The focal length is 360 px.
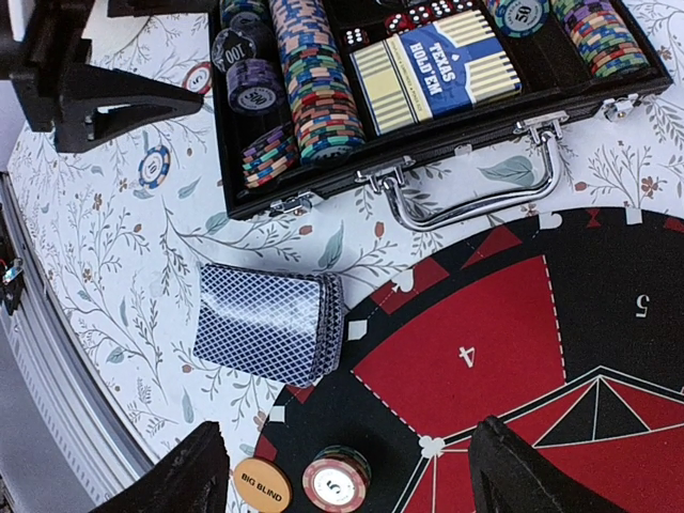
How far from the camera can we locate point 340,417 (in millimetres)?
217

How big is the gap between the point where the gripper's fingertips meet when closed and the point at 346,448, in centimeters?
13.7

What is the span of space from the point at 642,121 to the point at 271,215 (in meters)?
0.26

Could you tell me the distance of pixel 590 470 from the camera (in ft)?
0.53

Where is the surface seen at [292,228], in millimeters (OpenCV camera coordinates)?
(-34, -17, 241)

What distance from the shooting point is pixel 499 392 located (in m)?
0.19

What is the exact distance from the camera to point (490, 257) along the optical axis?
0.20 metres

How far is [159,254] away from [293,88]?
17.6 centimetres

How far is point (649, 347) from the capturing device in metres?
0.16

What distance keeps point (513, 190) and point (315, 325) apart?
0.14 m

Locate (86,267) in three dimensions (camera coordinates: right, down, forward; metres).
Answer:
(-0.269, 0.014, 0.315)

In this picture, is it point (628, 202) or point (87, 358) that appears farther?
point (87, 358)

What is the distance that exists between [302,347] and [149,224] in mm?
186

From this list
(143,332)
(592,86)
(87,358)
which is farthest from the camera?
(87,358)

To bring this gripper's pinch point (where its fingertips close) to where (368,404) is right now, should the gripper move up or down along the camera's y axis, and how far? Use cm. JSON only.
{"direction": "down", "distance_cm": 4.1}

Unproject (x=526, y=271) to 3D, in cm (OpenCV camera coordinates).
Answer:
(10.5, 1.0, 19.1)

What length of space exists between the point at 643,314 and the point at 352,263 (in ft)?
0.61

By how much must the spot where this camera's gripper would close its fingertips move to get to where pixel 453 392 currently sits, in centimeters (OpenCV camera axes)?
(6.3, 2.9, 10.4)

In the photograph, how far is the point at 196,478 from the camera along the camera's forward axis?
74 mm

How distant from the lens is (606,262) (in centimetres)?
17.5

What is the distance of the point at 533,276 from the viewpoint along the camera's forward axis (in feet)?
0.62

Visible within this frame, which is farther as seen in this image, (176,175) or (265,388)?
(176,175)

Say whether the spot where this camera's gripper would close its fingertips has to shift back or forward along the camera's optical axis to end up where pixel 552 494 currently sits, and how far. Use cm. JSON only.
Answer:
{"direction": "back", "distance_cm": 4.1}

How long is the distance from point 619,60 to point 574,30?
3.7 cm

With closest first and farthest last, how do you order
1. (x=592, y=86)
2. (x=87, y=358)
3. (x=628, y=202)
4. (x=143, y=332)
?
(x=592, y=86) < (x=628, y=202) < (x=143, y=332) < (x=87, y=358)

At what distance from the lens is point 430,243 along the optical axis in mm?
212
